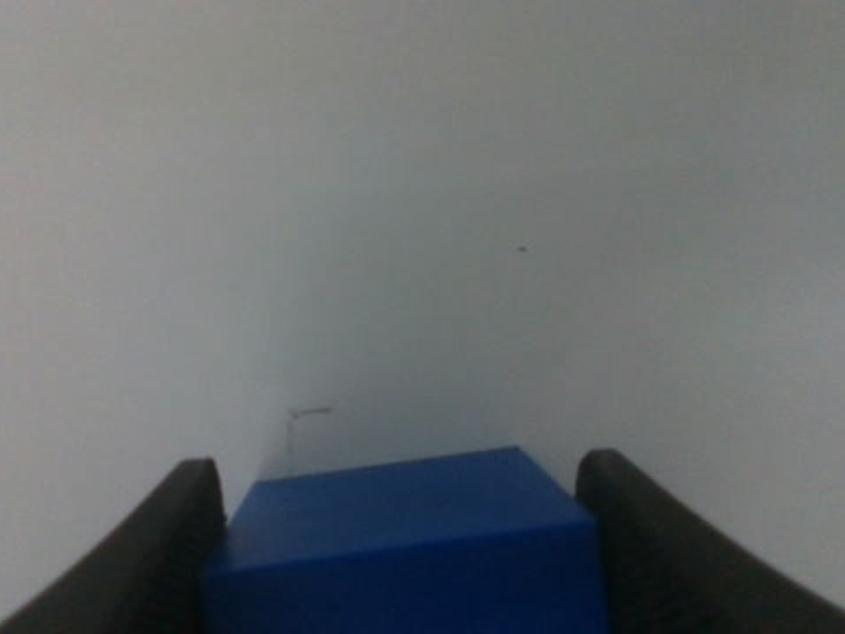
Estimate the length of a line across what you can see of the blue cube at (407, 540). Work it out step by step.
Physical size: about 5.3 cm
Edge pixels: (224, 540), (597, 540)
Size in pixels = 597 - 224 = 373 px
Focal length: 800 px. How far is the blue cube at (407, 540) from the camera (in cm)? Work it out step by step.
Depth = focal length * physical size / size in pixels = 800 * 5.3 / 373 = 11.4 cm
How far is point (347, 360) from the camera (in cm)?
15.7
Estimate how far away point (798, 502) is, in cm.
16.1
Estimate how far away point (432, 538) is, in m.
0.109
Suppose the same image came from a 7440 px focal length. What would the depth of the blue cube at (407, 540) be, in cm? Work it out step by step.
Depth = focal length * physical size / size in pixels = 7440 * 5.3 / 373 = 105.7 cm
